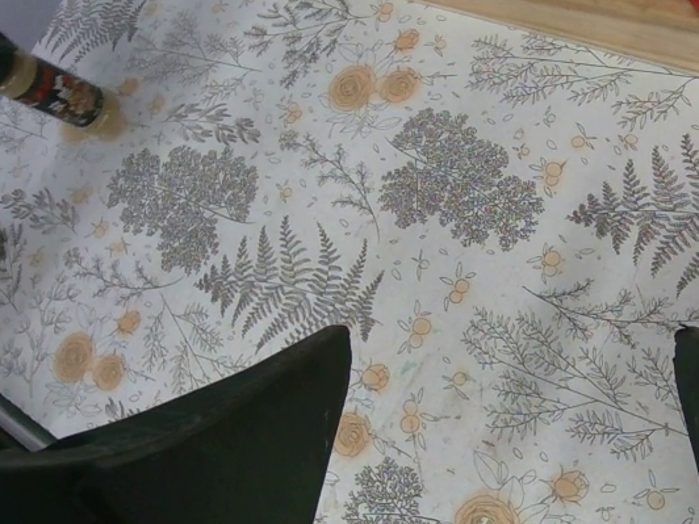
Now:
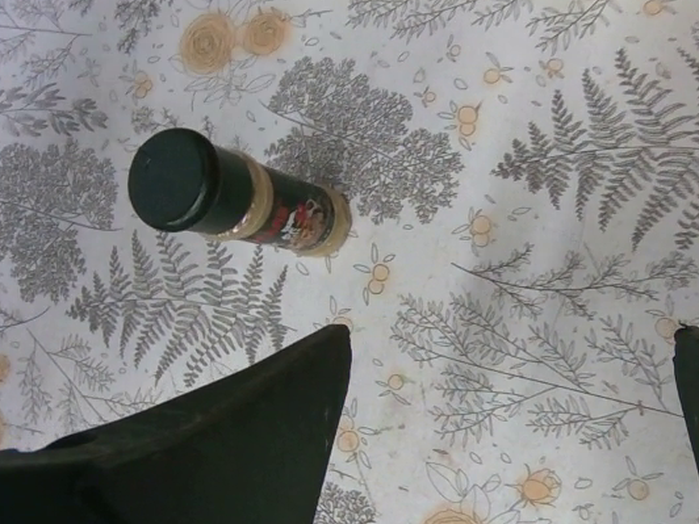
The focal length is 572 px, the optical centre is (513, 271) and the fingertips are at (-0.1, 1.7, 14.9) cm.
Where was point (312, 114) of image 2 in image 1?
[426, 153]
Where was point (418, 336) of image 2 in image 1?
[484, 343]
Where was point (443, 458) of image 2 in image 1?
[489, 450]
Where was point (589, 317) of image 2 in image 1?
[632, 346]
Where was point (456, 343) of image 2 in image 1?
[516, 353]
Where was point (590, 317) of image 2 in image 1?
[633, 346]
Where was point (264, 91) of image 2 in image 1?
[390, 130]
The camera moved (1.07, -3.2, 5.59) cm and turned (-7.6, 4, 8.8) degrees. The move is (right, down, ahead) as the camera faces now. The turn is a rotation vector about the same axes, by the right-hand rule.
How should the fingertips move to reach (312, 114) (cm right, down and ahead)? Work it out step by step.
Same point in image 1: (426, 153)
Lens distortion: small
Corrected for the turn = (426, 153) rotated by (7.6, -4, -8.8) degrees = (357, 88)
Disparity in x = 357 - 312 = 45 px
Pixels from centre = 357 - 513 = -156 px
Depth = (focal length · move right - pixels from centre · move ahead) / disparity = (572 · 1.07 - (-156) · 5.59) / 45 = (612.04 - (-872.04)) / 45 = 1484.08 / 45 = 33.0 cm
Right of the camera = (x - centre x) · depth / focal length = (312 - 513) · 33.0 / 572 = -11.6 cm
Down from the camera = (y - centre y) · depth / focal length = (114 - 271) · 33.0 / 572 = -9.1 cm
Offset = (right, down, depth) - fingertips = (-11.6, -9.1, 33.0) - (-0.1, 1.7, 14.9) = (-11.5, -10.8, 18.1) cm
Would closing now pinch that exact spot? no
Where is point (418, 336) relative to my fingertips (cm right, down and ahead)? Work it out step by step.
Same point in image 1: (484, 343)
Lens distortion: small
Corrected for the turn = (484, 343) rotated by (7.6, -4, -8.8) degrees = (450, 274)
Disparity in y = 274 - 336 = -62 px
Pixels from centre = 274 - 271 = 3 px
Depth = (focal length · move down - pixels from centre · move ahead) / disparity = (572 · (-3.2) - 3 · 5.59) / (-62) = (-1830.4 - 16.77) / (-62) = -1847.17 / (-62) = 29.8 cm
Right of the camera = (x - centre x) · depth / focal length = (418 - 513) · 29.8 / 572 = -4.9 cm
Down from the camera = (y - centre y) · depth / focal length = (336 - 271) · 29.8 / 572 = 3.4 cm
Offset = (right, down, depth) - fingertips = (-4.9, 3.4, 29.8) - (-0.1, 1.7, 14.9) = (-4.8, 1.7, 14.9) cm
Would closing now pinch that exact spot? no
